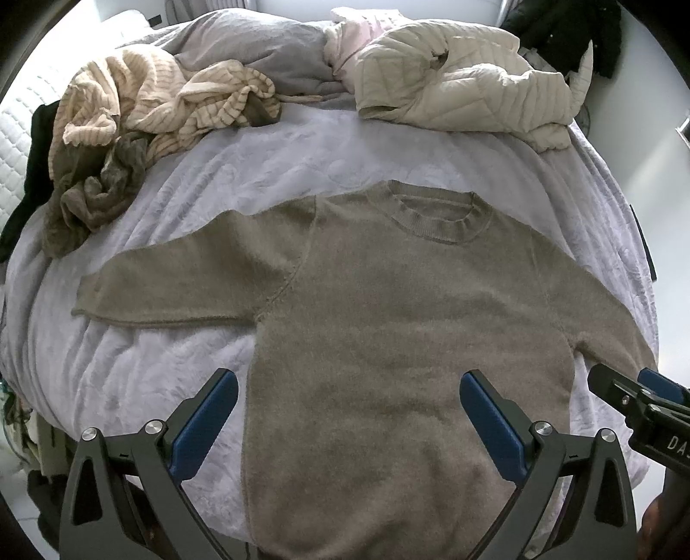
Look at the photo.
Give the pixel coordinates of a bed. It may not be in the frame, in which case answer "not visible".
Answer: column 276, row 155
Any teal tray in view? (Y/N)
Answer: N.
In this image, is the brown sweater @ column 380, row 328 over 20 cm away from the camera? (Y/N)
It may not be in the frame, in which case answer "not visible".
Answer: Y.
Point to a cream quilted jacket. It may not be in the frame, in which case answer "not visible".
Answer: column 457, row 82
